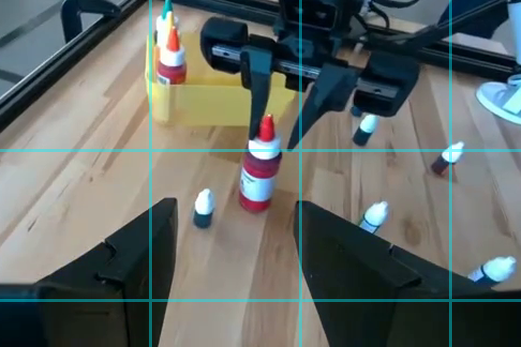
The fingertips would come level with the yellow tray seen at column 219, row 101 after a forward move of 0.33 m.
